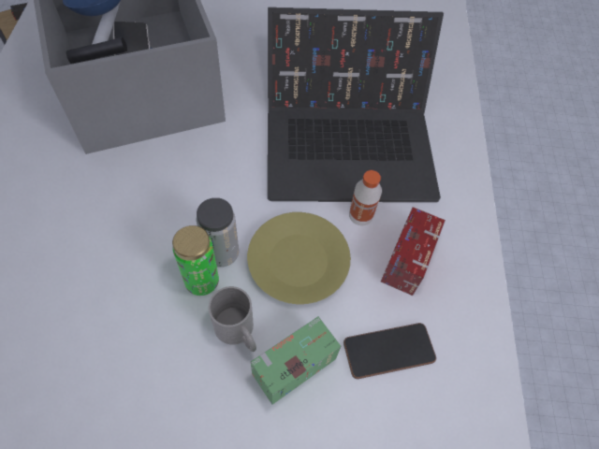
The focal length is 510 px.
The box seen at (295, 359) sits 0.78 metres from the camera.
The distance between the lens and the hammer seen at (99, 42) is 0.98 metres.
Comparing the bottle seen at (365, 198) and the laptop seen at (350, 103), the smaller distance from the camera belongs to the bottle.
A straight line from the bottle seen at (365, 198) to the hammer seen at (99, 42) would be 0.59 metres long.
In camera coordinates, pixel (401, 321) has a depth of 0.90 metres.
